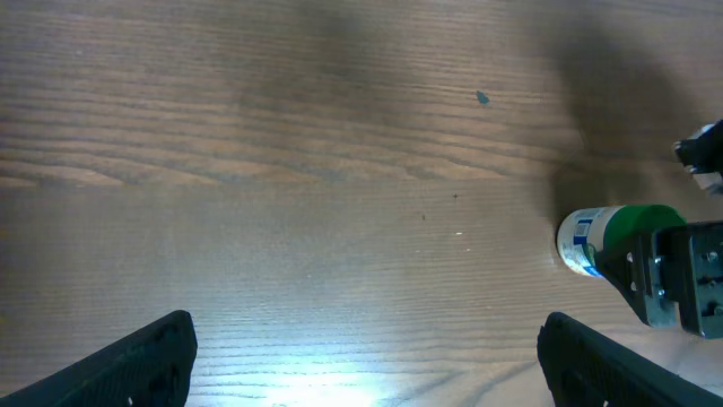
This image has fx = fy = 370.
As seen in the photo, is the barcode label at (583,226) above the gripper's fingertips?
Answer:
yes
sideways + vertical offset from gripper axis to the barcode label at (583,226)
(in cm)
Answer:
right: 20.2 cm, down: 9.5 cm
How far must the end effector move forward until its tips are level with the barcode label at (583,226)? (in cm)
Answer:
22.3 cm
